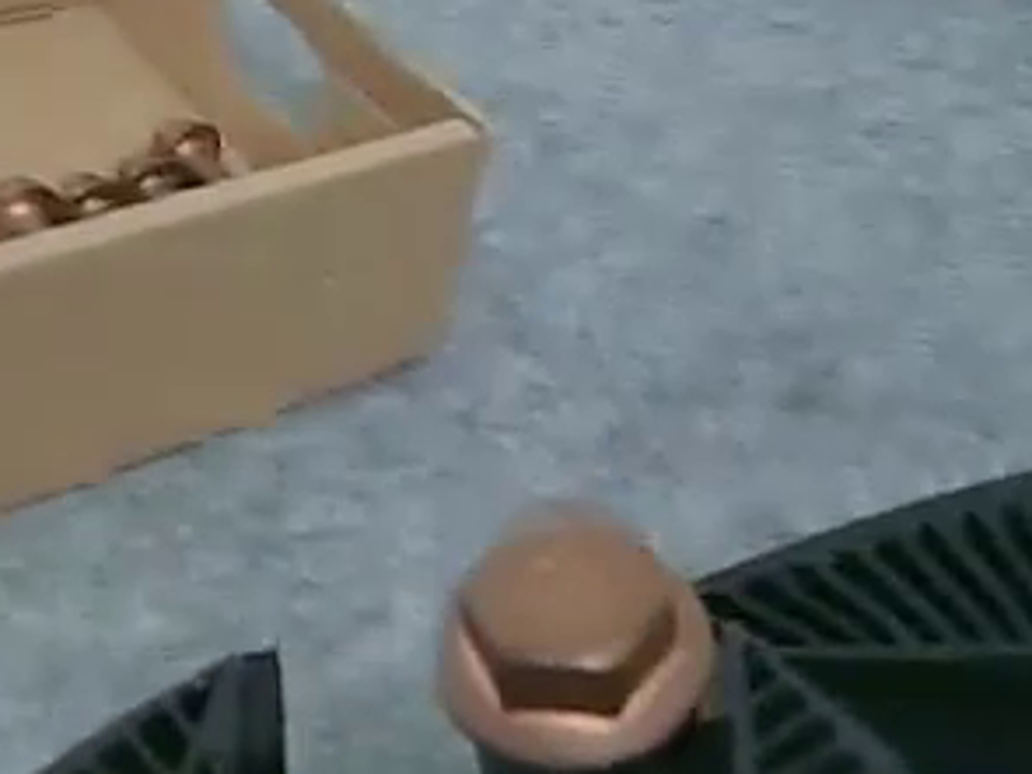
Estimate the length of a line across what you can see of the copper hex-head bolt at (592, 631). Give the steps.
Actual span ≈ 1.9 cm
Endpoints: (486, 747), (657, 562)
Apparent span = √((657 − 486)² + (747 − 562)²) = 252 px
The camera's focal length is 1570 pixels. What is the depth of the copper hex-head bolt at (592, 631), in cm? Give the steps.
Distance = focal length × actual span / apparent span = 1570 × 1.9 / 252 = 11.8 cm
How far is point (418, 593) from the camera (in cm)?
34.0
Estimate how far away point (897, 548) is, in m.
0.144
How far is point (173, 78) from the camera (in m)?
0.463
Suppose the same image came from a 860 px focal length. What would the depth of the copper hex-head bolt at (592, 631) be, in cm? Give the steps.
Distance = focal length × actual span / apparent span = 860 × 1.9 / 252 = 6.5 cm
